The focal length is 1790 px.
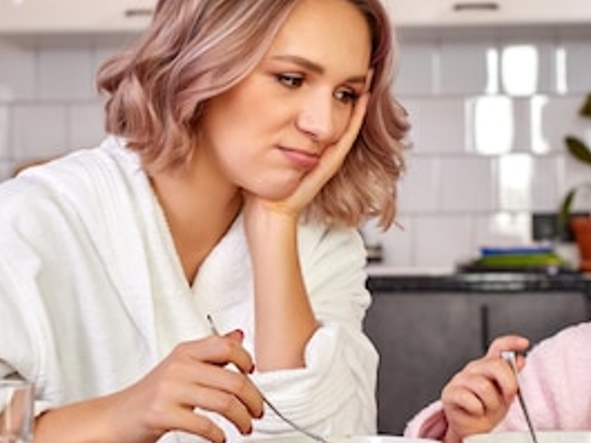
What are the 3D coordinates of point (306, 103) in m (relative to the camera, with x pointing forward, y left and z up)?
(1.97, -0.01, 0.13)

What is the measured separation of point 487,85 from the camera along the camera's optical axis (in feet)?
17.6

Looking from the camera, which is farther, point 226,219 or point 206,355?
point 226,219

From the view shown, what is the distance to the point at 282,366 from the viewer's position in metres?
1.97

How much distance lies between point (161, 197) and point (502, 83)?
339cm

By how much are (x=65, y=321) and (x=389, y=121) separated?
47 cm

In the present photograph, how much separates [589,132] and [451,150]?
0.41 m

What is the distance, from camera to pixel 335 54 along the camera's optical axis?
6.52 feet

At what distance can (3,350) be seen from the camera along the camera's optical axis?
182 centimetres

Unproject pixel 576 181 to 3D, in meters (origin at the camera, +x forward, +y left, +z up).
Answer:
(5.33, -0.83, 0.12)

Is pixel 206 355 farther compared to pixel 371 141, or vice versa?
pixel 371 141

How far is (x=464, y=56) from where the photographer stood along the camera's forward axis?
5.35 meters

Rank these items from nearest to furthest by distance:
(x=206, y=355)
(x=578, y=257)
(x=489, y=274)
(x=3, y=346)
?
(x=206, y=355)
(x=3, y=346)
(x=489, y=274)
(x=578, y=257)

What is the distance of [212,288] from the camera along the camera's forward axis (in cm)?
209

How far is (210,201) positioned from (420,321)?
2302 millimetres

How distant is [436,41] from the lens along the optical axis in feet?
17.5

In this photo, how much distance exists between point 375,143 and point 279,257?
8.3 inches

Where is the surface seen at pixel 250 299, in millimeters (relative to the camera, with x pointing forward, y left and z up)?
(2081, 52, -91)

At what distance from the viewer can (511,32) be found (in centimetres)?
530

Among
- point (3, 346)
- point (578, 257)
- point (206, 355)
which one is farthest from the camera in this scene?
point (578, 257)

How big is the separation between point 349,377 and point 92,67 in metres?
3.62

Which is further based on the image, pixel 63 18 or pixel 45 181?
pixel 63 18

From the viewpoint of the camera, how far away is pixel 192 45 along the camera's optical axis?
1.97 m
